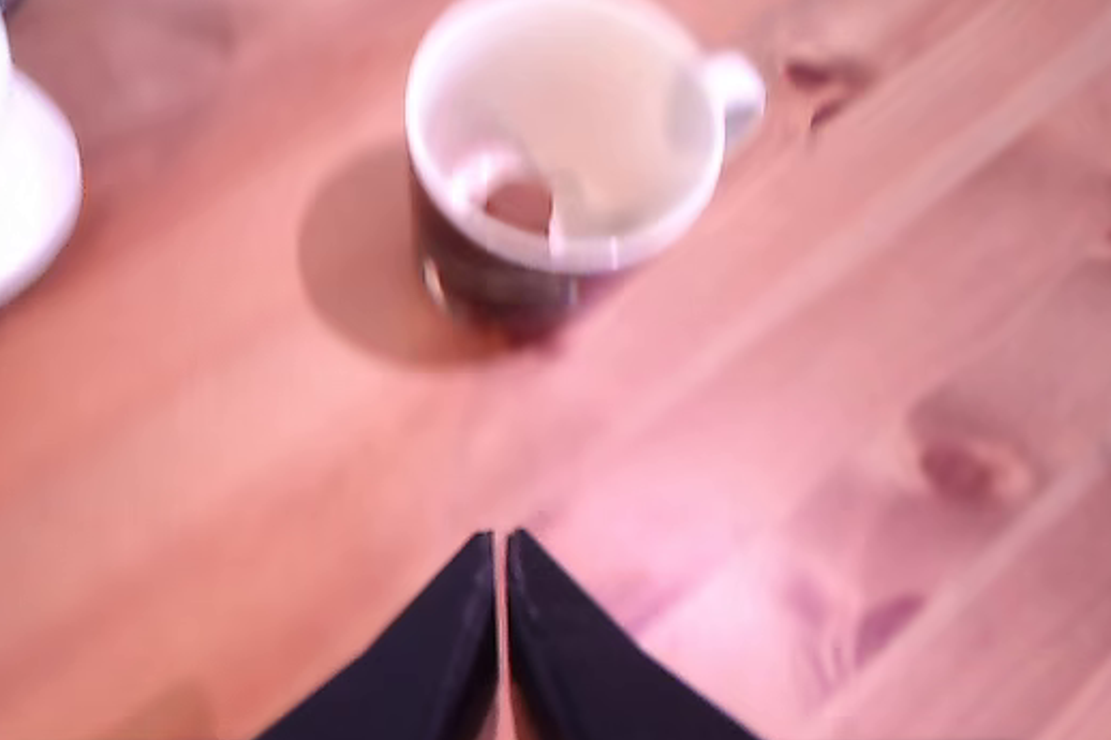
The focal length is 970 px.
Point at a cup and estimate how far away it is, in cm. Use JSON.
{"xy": [573, 125], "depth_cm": 29.0}
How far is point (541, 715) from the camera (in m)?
0.091
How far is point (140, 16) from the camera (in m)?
0.325
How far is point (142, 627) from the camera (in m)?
0.262
